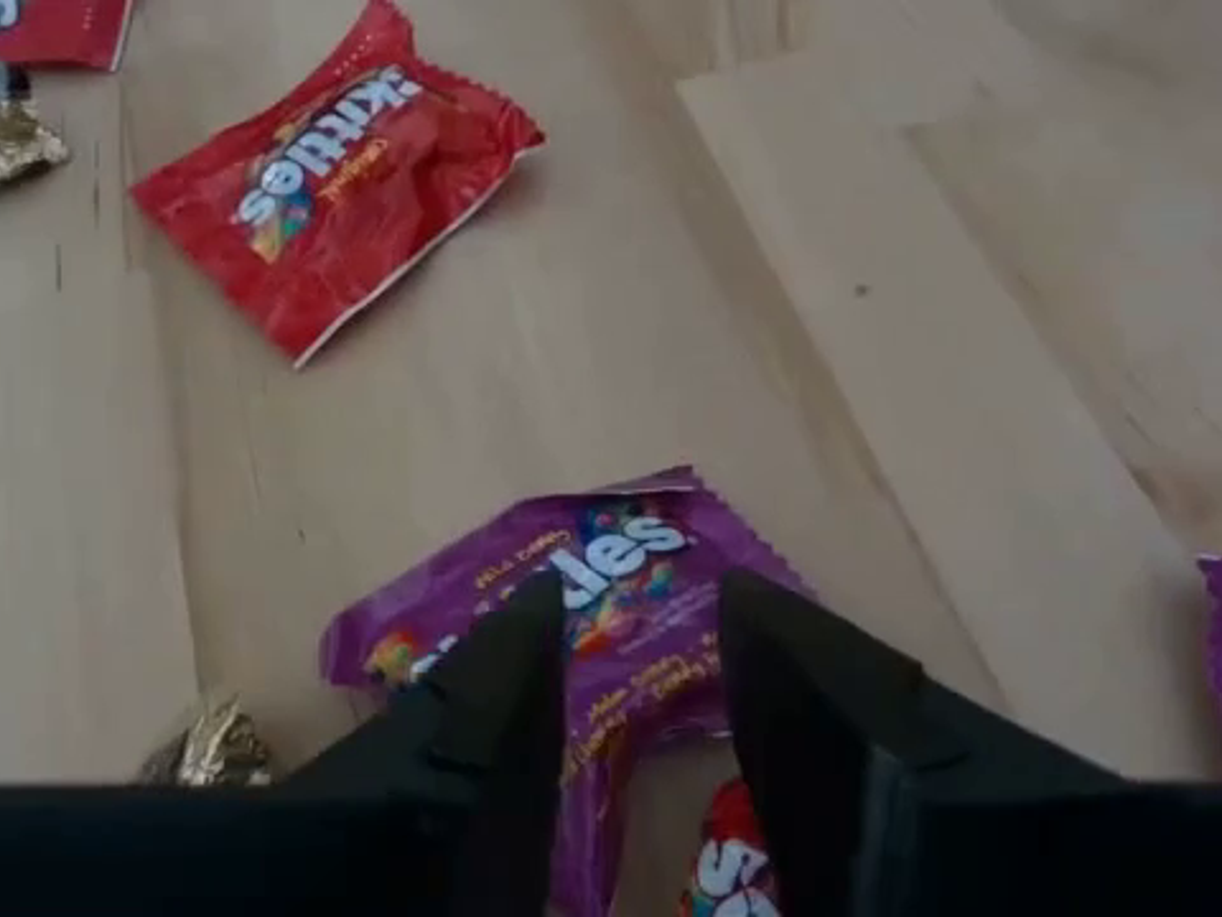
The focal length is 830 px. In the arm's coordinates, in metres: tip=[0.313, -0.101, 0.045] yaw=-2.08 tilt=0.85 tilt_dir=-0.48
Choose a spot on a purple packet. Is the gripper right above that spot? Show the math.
Purple packet: pixel (642, 538)
Going straight down, the gripper lands at: (624, 661)
Offset right in the image ≈ 0.005 m
Offset up in the image ≈ 0.024 m
Image right, in the arm's axes = (cos(yaw), sin(yaw)) = (cos(-2.08), sin(-2.08)) = (-0.487, -0.873)
Image up, in the arm's axes = (-sin(yaw), cos(yaw)) = (0.873, -0.487)
Move = offset right · image right + offset up · image up = 0.005 · (-0.487, -0.873) + 0.024 · (0.873, -0.487) = (0.019, -0.016) m
Goal = tip + move = (0.313, -0.101) + (0.019, -0.016) = (0.332, -0.117) m
Length of the move = √(0.019² + (-0.016)²) = 0.025 m
Lined up (within 0.02 m)? 0.025 ≥ 0.02, so no
